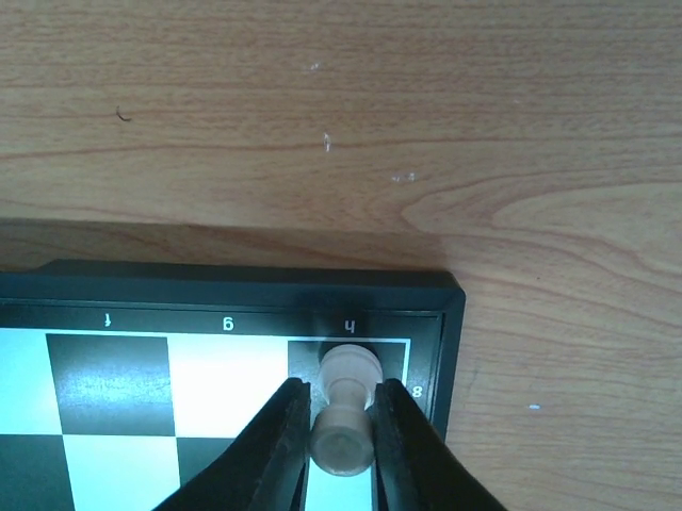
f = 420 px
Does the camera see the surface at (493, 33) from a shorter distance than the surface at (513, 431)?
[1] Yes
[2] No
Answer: 1
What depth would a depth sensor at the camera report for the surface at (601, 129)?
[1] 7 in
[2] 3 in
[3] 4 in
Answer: 3
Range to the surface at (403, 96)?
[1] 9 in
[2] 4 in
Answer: 2
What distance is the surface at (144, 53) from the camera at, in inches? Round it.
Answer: 4 in
